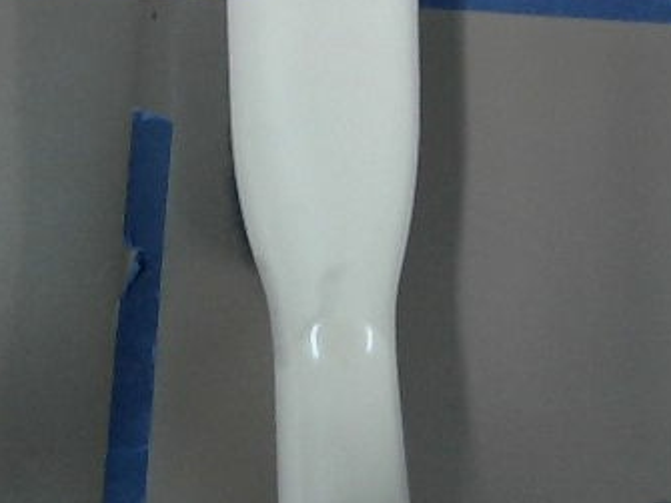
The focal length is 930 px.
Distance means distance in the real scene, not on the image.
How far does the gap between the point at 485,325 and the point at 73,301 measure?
10.2cm

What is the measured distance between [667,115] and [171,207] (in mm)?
129

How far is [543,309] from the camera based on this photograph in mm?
237

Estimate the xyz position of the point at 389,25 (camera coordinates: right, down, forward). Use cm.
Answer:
(1.1, -4.5, 18.3)

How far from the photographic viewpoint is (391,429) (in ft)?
0.613

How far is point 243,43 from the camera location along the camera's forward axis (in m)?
0.182

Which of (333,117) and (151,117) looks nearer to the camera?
(333,117)

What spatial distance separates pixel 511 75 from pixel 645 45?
0.036 meters

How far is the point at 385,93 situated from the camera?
183 millimetres

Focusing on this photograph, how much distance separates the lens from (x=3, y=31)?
0.226m

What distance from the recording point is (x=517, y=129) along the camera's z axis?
23.8 centimetres

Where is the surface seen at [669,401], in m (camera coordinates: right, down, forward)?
(0.083, 0.037, 0.239)

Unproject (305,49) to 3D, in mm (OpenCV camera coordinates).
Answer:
(-6, -40, 180)

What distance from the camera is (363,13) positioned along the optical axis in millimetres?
182

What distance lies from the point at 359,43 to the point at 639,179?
0.097 meters

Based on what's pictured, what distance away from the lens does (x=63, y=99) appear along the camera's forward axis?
8.94 inches

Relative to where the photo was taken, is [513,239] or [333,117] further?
[513,239]

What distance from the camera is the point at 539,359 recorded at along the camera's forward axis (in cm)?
23.6

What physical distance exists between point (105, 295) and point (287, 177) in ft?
0.228

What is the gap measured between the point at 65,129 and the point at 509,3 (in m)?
0.118

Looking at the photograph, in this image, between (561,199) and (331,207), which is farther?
(561,199)
